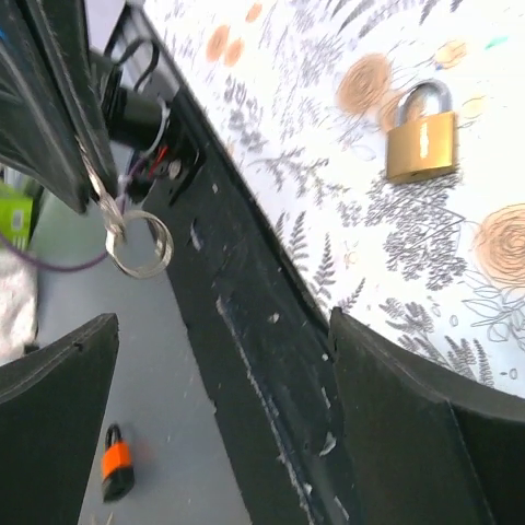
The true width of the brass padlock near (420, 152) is 0.036 meters.
